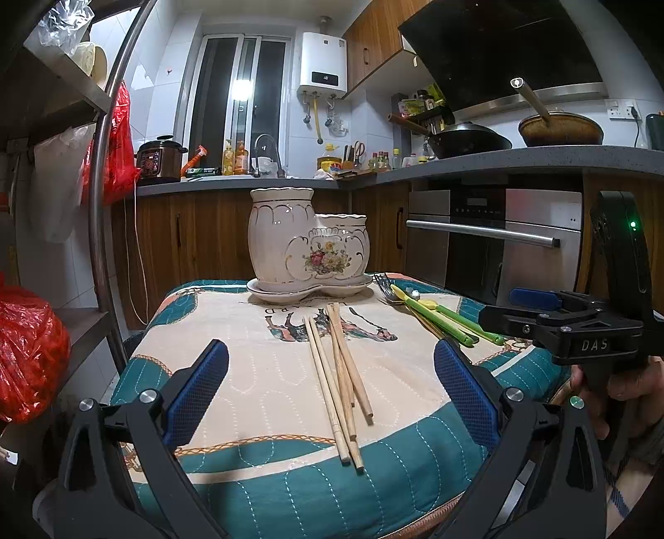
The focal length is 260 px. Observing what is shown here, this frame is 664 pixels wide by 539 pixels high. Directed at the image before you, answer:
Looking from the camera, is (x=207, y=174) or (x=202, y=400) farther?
(x=207, y=174)

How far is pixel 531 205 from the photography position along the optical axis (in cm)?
40.9

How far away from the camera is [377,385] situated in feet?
0.543

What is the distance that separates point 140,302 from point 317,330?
1.196 metres

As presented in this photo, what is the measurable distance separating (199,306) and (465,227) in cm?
59.1

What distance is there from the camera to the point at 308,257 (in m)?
0.329

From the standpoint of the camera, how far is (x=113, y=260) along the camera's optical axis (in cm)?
91.2

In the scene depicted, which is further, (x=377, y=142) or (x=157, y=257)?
(x=377, y=142)

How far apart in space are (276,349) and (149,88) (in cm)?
185.5

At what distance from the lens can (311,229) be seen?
0.325 m

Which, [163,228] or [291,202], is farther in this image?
[163,228]

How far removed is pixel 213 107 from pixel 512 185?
197.6 centimetres

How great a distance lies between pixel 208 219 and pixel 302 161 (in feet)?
2.963

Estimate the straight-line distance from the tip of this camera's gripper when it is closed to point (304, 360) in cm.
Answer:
8.5

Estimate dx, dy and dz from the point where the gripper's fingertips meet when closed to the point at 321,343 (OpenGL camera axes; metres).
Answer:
(-0.007, -0.030, -0.097)

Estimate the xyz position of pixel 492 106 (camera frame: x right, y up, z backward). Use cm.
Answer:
(79.6, 80.7, -85.6)

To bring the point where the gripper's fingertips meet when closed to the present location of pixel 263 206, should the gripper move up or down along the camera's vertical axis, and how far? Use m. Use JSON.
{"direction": "up", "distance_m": 0.117}

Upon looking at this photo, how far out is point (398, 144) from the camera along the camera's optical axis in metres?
1.571

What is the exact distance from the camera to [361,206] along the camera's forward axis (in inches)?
46.43

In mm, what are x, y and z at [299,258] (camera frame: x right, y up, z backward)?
(-38, 17, -320)

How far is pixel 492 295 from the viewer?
54.3cm

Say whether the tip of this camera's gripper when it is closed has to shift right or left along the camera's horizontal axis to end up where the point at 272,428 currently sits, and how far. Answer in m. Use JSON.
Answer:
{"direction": "left", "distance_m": 0.032}

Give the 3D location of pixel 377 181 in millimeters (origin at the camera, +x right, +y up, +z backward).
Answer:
(193, 365, -969)

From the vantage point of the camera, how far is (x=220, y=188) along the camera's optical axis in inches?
40.55

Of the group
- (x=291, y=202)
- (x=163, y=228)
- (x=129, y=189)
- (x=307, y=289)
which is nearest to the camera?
(x=291, y=202)

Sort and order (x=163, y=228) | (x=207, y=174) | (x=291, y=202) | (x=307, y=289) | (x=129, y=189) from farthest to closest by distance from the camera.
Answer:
(x=207, y=174) > (x=163, y=228) > (x=129, y=189) > (x=307, y=289) > (x=291, y=202)

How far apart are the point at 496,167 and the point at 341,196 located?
87.7 centimetres
